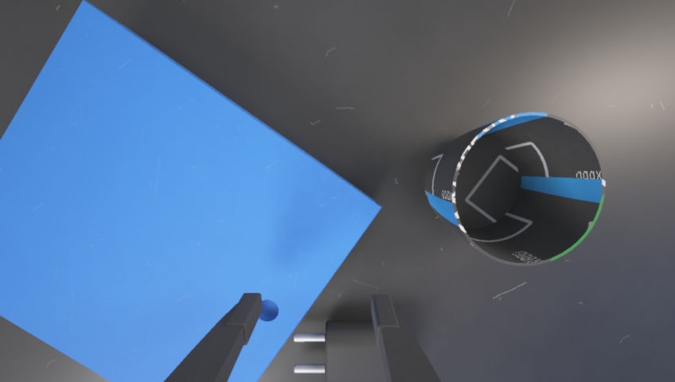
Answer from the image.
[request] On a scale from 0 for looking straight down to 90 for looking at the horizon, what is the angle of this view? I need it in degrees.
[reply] 6°
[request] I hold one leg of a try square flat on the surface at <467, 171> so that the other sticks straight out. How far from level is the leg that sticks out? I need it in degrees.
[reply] 90°
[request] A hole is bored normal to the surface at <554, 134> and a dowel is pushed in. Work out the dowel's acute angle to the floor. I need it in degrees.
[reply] 3°
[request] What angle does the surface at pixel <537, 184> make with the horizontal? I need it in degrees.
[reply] 83°
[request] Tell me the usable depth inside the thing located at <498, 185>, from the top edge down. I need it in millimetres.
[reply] 46 millimeters
